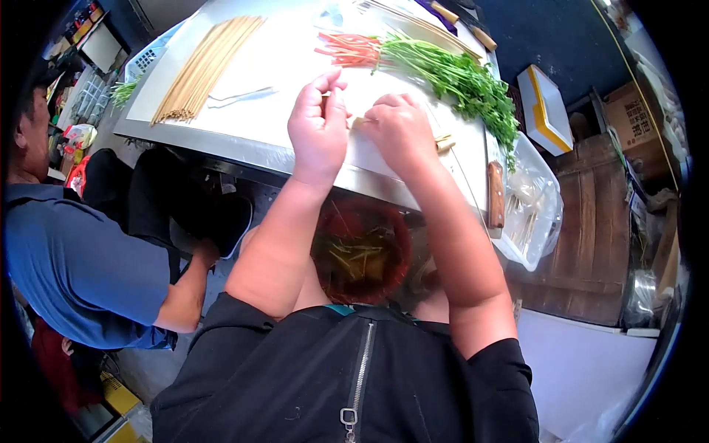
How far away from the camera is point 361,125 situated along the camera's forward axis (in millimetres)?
316

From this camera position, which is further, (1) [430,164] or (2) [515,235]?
(2) [515,235]

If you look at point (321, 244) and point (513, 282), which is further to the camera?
point (513, 282)

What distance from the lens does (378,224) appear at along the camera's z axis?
612mm

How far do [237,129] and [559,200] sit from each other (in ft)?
2.579

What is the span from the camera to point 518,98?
68.4 cm

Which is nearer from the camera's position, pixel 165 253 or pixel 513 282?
pixel 165 253

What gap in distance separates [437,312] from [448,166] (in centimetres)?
31.2

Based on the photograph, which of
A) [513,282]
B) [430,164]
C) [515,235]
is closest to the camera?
[430,164]

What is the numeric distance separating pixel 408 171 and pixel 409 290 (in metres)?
0.665

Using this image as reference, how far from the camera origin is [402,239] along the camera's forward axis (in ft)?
1.955

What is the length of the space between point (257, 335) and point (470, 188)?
380 mm

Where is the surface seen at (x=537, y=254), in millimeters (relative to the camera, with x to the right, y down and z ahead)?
(552, 119, 499)

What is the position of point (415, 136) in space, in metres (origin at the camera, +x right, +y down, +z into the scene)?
(0.077, -0.093, 0.254)

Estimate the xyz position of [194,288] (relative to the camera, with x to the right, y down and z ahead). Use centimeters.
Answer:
(-29.4, 13.9, 33.5)

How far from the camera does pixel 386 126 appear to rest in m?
0.258

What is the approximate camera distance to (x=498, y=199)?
13.16 inches

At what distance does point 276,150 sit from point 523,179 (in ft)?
1.784

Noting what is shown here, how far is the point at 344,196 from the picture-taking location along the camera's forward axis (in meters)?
0.589

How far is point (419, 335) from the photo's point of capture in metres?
0.264

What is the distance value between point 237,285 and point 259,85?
0.321 metres

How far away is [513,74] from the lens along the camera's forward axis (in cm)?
69.5

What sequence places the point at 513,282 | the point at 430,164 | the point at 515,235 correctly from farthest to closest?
the point at 513,282 → the point at 515,235 → the point at 430,164
